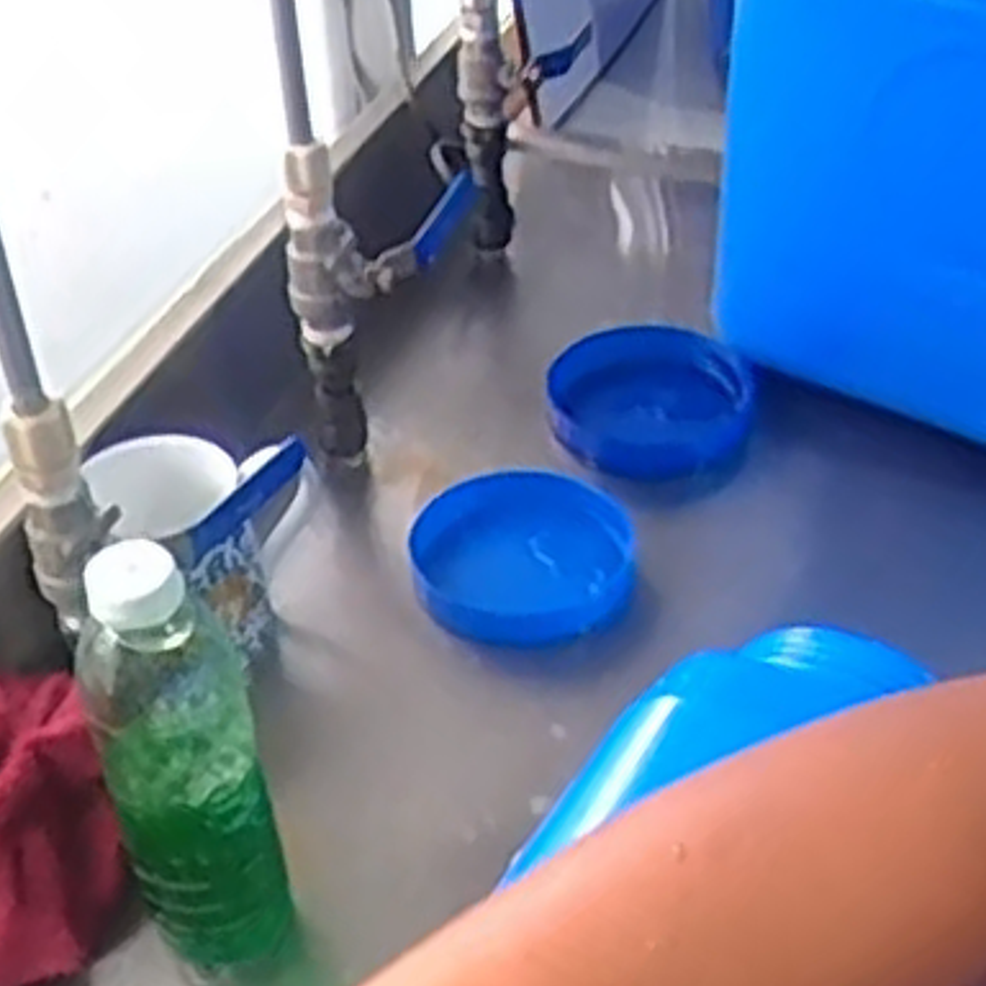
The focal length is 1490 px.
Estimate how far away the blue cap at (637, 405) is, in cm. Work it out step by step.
Edges: (547, 405), (756, 405)
Physical span ≈ 12.5 cm
Span in pixels = 756 − 547 = 209 px
Distance from the camera = focal length × physical span ÷ span in pixels = 1490 × 12.5 ÷ 209 = 89.1 cm
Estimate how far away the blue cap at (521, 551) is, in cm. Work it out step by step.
Edges: (407, 561), (638, 561)
Physical span ≈ 12.2 cm
Span in pixels = 638 − 407 = 231 px
Distance from the camera = focal length × physical span ÷ span in pixels = 1490 × 12.2 ÷ 231 = 78.7 cm
